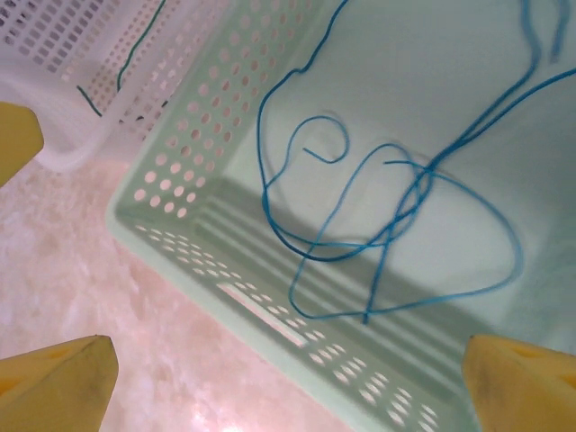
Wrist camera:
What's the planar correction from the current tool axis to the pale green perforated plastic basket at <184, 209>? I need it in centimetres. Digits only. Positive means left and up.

[9, -5]

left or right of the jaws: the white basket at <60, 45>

left

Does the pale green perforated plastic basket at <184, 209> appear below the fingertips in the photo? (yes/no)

no

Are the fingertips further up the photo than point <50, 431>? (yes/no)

yes

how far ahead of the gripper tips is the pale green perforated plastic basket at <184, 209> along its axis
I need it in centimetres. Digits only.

20

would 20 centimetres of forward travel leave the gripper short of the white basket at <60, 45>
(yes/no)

yes

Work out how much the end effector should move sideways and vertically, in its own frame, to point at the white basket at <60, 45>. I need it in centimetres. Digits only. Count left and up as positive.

[25, 8]

